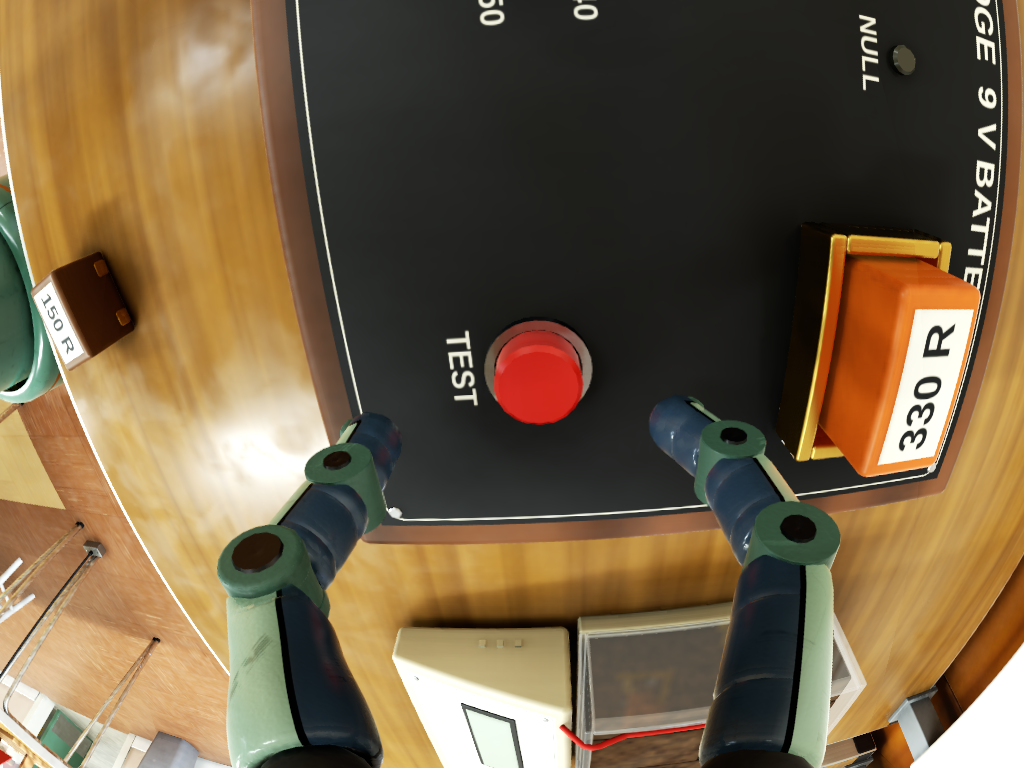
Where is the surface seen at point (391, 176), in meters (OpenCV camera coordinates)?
(-0.024, -0.041, 0.096)

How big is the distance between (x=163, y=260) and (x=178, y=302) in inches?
0.74

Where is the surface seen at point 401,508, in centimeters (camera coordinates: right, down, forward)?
(-2.9, 3.3, 13.3)

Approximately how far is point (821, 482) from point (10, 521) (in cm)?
261.2

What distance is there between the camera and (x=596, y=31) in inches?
3.23

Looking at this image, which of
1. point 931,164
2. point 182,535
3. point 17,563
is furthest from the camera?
point 17,563

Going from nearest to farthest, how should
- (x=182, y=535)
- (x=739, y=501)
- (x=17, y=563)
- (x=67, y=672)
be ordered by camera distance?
(x=739, y=501)
(x=182, y=535)
(x=17, y=563)
(x=67, y=672)

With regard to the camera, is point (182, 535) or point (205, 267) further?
point (182, 535)

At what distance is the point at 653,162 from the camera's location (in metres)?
0.093

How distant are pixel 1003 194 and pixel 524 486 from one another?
0.493 feet

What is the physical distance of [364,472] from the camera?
0.077 metres

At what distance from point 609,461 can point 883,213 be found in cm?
8.9

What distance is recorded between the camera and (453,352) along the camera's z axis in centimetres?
11.3

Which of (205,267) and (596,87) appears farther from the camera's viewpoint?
(205,267)

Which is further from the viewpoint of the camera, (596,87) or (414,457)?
(414,457)

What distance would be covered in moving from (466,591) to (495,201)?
0.206m

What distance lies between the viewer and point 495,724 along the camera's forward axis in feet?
0.746

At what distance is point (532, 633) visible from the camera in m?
0.245

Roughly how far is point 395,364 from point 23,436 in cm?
195.0

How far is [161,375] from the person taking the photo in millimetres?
199

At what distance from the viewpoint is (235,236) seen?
0.171 m

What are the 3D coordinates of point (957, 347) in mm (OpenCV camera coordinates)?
(83, -7, 73)

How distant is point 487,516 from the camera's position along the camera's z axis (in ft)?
0.438
